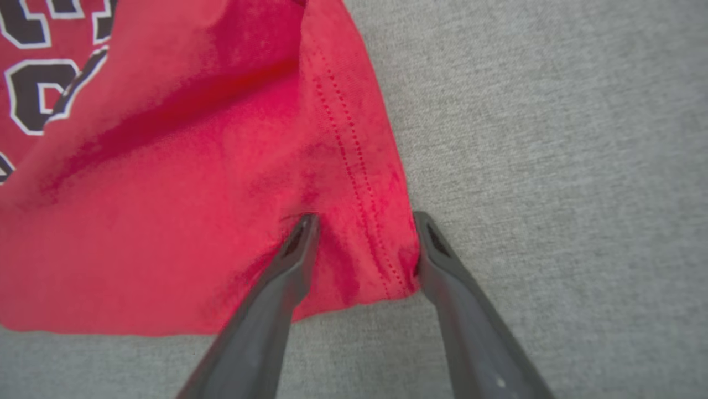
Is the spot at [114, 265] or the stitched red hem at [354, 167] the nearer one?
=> The stitched red hem at [354, 167]
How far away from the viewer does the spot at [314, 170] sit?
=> Approx. 9.7 cm
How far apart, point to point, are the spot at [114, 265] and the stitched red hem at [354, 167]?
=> Approx. 11.8 cm
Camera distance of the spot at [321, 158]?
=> Approx. 9.5 cm
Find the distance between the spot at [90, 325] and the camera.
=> Approx. 11.9 cm
